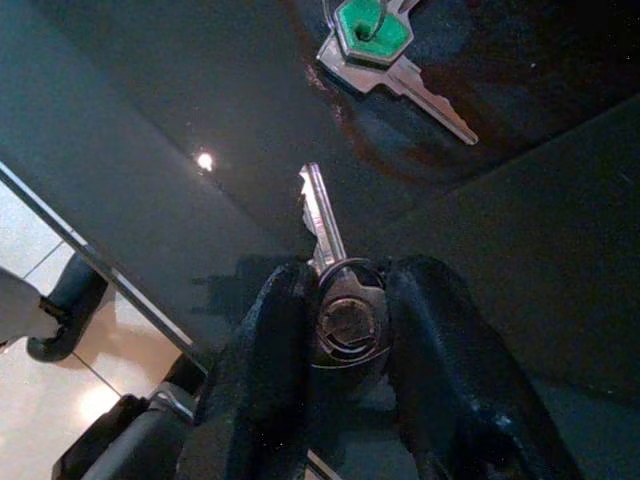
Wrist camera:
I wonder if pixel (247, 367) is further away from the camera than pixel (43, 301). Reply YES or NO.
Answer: NO.
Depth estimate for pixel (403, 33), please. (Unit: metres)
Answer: 0.126
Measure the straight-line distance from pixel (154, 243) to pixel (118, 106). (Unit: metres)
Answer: 0.051
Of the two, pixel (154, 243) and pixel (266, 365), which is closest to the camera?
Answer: pixel (266, 365)
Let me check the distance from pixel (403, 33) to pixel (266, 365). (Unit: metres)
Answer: 0.109
